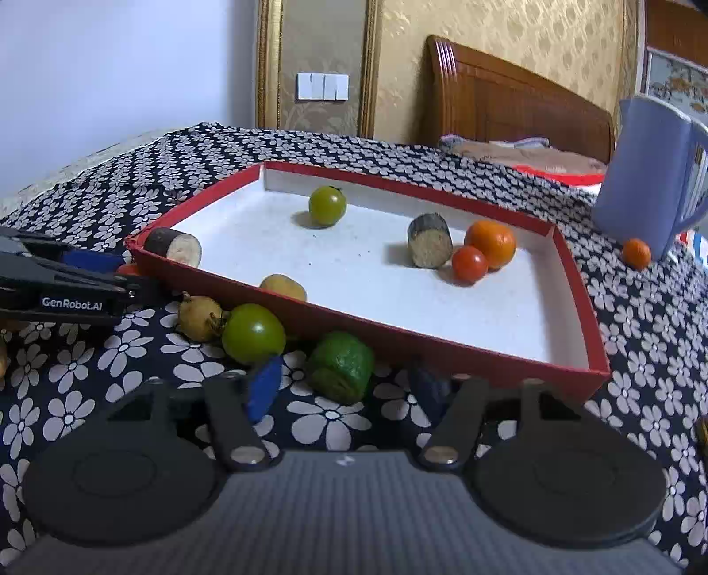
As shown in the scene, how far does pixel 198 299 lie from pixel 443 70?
123.6 centimetres

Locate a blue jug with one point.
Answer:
(646, 177)

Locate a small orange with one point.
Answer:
[636, 253]

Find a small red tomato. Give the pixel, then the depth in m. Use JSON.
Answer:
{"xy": [469, 263], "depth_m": 0.229}

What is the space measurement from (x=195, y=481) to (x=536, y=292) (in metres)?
0.27

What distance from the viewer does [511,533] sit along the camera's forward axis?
3.4 centimetres

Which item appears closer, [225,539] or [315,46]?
[225,539]

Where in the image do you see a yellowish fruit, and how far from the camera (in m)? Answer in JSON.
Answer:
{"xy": [200, 317], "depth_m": 0.174}

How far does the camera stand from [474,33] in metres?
1.04

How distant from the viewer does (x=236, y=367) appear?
0.16m

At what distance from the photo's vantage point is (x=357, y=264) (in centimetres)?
25.1

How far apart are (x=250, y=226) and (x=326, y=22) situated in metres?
0.94

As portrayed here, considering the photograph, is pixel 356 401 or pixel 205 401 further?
pixel 356 401

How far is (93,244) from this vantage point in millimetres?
261

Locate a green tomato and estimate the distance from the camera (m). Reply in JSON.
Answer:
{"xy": [253, 334], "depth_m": 0.159}

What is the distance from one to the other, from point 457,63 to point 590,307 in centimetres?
124.8

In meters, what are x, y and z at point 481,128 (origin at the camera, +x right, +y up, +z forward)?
(0.566, 0.628, 1.178)

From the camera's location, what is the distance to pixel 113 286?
0.493 ft

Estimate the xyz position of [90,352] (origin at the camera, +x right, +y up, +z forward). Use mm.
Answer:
(-154, -44, 153)

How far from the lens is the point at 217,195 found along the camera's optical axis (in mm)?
293

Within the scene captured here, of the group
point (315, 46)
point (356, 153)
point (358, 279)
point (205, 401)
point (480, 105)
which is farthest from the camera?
point (480, 105)

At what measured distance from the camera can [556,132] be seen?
4.510ft
